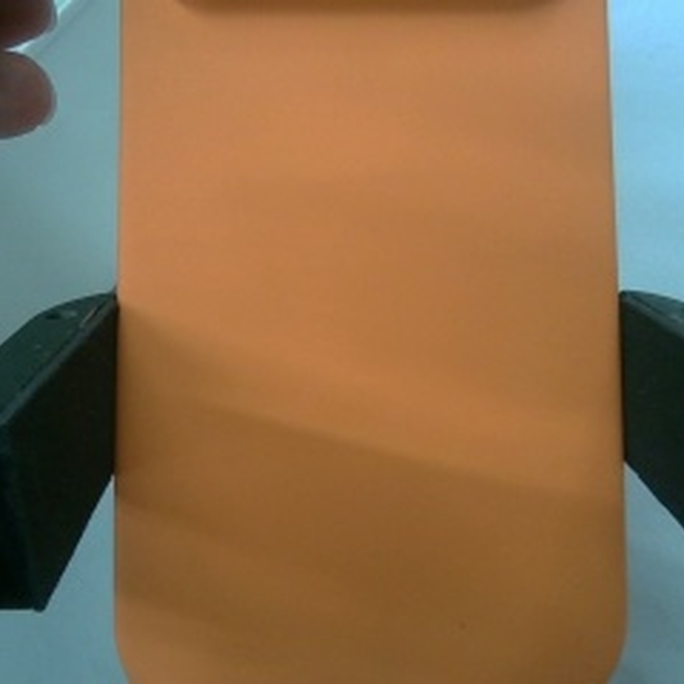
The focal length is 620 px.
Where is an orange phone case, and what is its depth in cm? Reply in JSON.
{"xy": [369, 463], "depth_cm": 9.2}
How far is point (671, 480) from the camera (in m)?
0.084
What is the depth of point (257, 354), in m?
0.093
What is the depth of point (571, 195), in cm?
9.2
